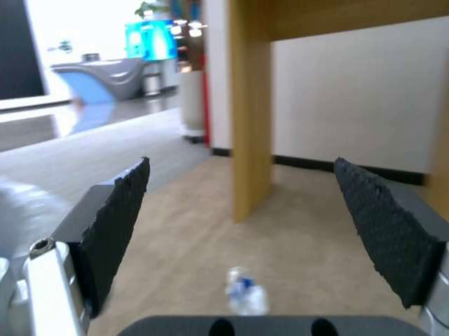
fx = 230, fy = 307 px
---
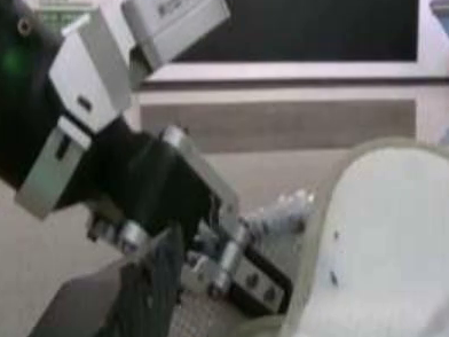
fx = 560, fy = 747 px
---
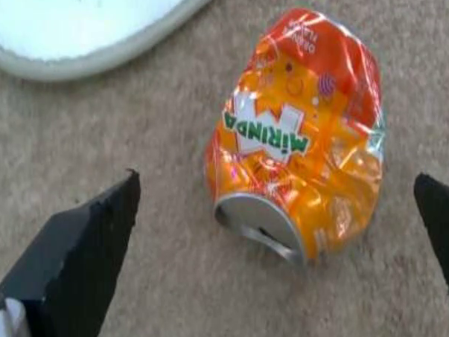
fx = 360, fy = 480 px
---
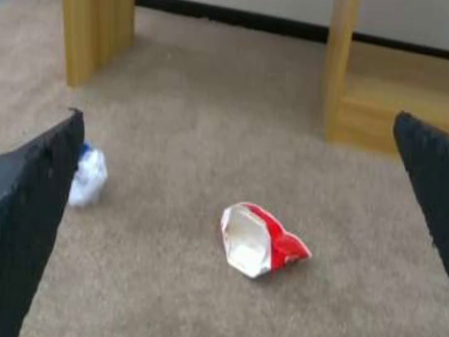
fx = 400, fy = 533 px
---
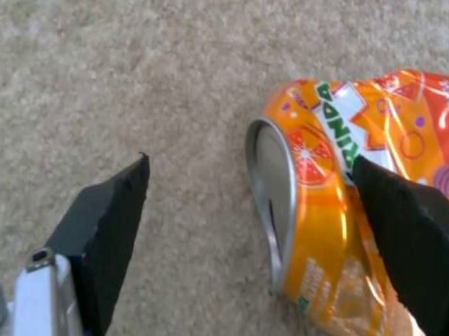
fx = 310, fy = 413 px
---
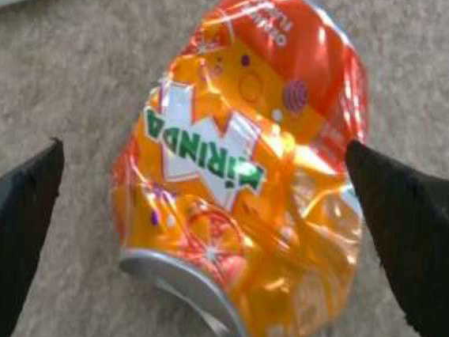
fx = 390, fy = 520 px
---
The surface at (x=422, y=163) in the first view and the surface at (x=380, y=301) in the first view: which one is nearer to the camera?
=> surface at (x=380, y=301) in the first view
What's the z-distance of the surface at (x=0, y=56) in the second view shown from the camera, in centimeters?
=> 21.1
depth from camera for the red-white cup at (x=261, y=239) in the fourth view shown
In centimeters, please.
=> 64.2
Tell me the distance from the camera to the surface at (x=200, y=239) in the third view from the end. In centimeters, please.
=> 69.5
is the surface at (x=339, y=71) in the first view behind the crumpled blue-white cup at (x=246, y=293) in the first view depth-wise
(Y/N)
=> Y.
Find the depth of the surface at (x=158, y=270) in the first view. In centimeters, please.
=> 76.8
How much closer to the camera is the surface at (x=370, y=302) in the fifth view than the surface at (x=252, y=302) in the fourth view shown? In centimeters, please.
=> 49.8
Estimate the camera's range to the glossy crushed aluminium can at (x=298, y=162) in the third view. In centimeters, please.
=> 17.8
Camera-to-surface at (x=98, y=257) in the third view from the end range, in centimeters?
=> 64.0
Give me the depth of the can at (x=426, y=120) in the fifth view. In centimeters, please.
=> 13.2
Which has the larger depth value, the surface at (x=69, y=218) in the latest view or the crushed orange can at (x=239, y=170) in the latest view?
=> surface at (x=69, y=218) in the latest view
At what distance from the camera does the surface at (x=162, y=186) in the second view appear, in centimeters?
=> 20.5
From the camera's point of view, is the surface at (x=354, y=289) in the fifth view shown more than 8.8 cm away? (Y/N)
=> Y.
